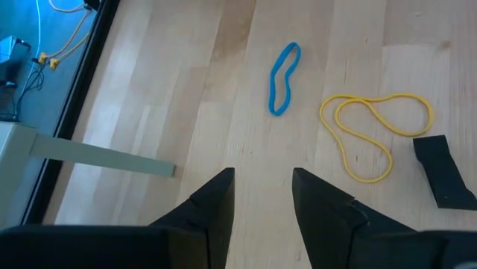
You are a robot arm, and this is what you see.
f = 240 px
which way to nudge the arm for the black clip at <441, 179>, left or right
Right, judging by the image.
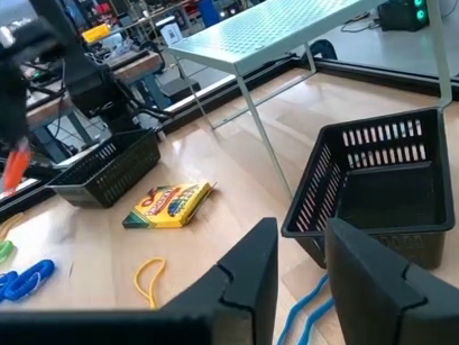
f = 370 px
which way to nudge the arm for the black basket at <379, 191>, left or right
Right, judging by the image.
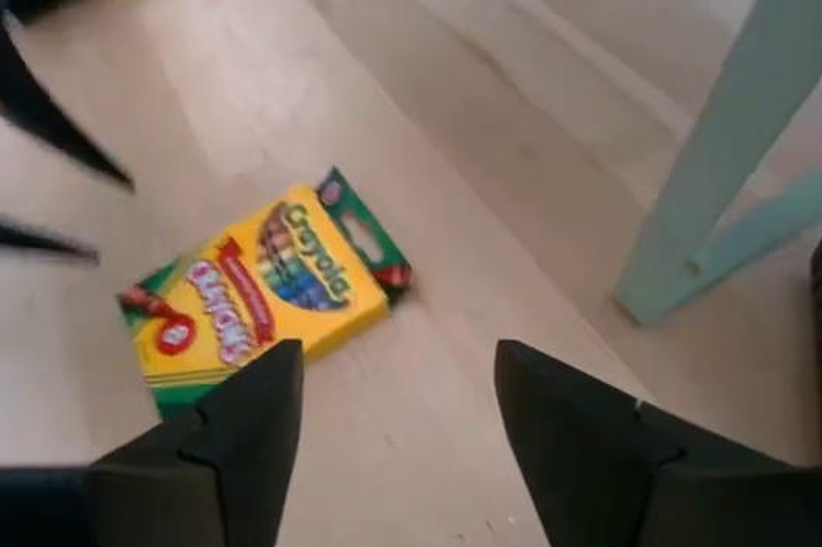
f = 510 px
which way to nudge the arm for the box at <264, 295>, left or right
Left, judging by the image.
